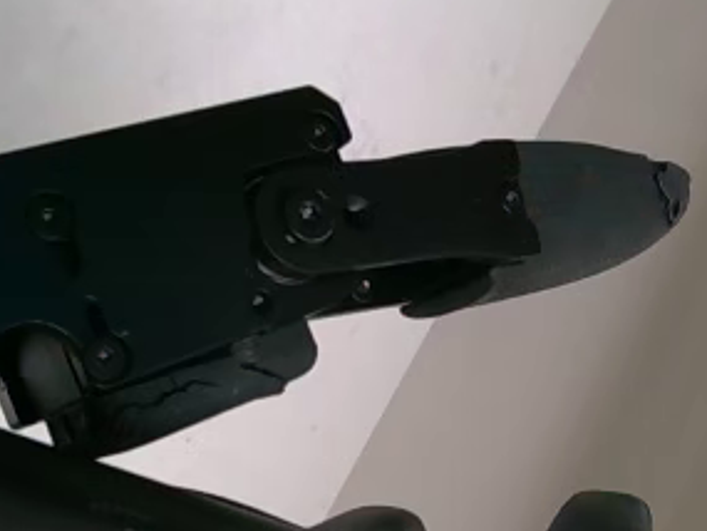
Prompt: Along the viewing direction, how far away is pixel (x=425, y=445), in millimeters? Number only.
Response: 699

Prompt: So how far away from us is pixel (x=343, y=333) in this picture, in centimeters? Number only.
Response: 61.4

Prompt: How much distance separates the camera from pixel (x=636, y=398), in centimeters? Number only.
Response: 66.9

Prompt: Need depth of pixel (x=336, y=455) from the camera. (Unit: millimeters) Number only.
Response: 683

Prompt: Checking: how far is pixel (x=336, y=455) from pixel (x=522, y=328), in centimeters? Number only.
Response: 16.4

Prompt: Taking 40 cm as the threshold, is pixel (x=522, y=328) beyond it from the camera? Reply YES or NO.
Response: YES

